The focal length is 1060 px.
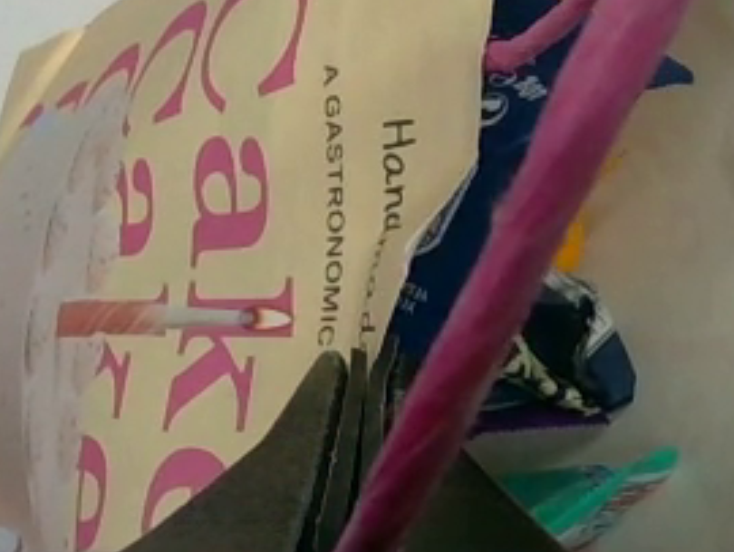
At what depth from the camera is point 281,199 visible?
17.5cm

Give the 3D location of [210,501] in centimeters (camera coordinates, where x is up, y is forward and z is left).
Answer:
(-2.0, 9.8, 1.4)

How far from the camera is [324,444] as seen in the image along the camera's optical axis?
114 mm

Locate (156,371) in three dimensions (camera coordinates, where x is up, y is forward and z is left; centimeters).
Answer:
(-1.8, 20.0, 3.9)

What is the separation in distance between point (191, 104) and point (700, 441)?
165mm

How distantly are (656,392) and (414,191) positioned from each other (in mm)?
176

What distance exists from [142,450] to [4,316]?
0.337 feet

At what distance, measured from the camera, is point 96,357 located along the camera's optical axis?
224mm

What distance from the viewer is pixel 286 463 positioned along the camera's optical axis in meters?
0.11

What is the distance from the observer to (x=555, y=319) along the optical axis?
29.5cm

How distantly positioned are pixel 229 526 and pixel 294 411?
1.43 inches

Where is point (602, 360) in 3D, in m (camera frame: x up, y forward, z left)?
(-0.024, 0.298, -0.067)

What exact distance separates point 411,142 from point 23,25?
0.36m

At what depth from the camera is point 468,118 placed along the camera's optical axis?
0.462 feet

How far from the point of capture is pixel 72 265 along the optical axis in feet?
0.82

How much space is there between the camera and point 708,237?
29.5 centimetres

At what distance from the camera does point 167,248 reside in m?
0.21
